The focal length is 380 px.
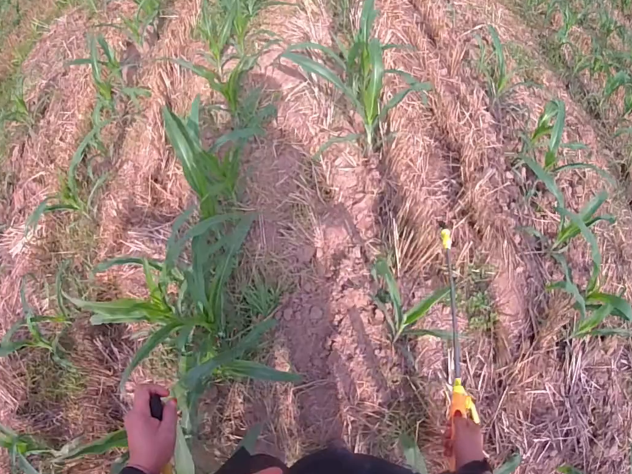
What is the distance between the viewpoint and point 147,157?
5.499 feet

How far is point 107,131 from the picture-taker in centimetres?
174.5

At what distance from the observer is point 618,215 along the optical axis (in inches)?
58.26

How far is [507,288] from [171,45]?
2102mm

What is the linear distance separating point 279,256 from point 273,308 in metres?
0.212

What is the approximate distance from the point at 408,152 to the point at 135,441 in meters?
1.493

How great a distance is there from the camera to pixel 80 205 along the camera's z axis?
4.712 ft

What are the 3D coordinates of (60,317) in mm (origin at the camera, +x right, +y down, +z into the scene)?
(-1038, 307, 1245)

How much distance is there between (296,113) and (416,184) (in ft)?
2.055

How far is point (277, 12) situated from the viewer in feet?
7.363

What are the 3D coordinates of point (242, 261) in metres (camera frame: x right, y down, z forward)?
(-0.285, 0.092, 1.434)

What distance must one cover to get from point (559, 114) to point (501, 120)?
0.405 m

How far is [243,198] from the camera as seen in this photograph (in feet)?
5.080

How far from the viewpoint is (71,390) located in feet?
3.868

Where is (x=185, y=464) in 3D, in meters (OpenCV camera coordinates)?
(-0.291, 0.506, 0.694)

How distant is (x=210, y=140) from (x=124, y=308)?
3.125 feet

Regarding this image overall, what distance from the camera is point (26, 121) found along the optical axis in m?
1.710

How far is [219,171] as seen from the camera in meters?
1.326
